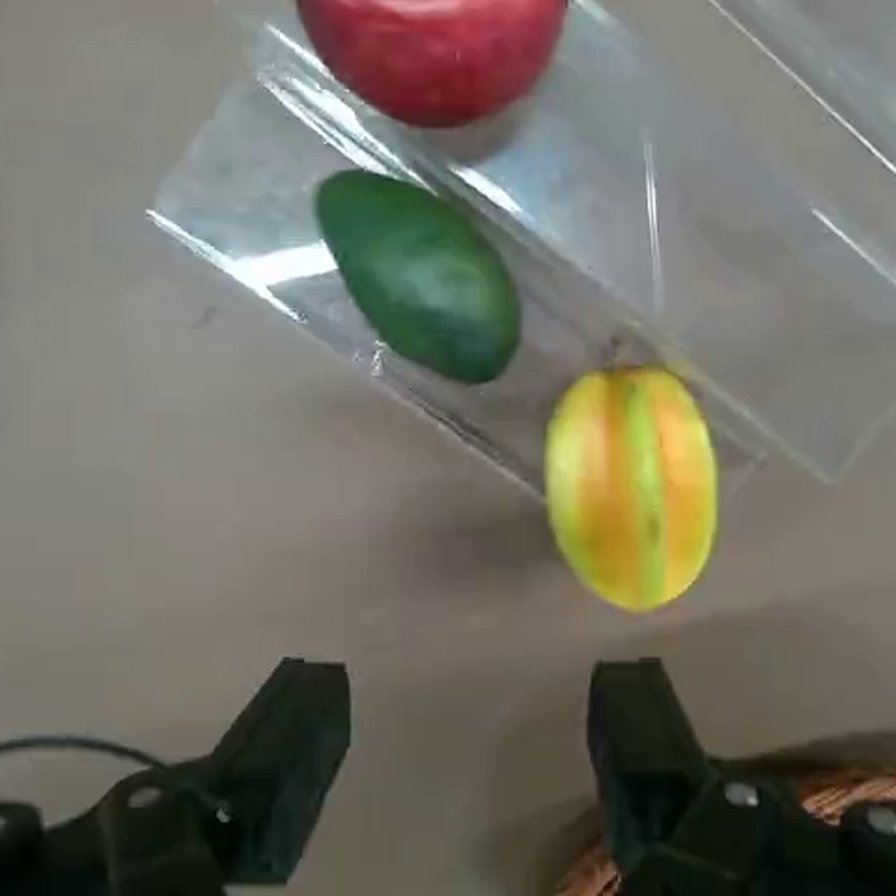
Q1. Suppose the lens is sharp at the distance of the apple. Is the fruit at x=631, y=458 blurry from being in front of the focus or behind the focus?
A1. behind the focus

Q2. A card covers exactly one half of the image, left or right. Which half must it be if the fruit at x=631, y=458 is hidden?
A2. right

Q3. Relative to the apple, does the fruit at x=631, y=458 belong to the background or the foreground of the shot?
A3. the background

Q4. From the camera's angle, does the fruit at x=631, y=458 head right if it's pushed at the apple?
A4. no

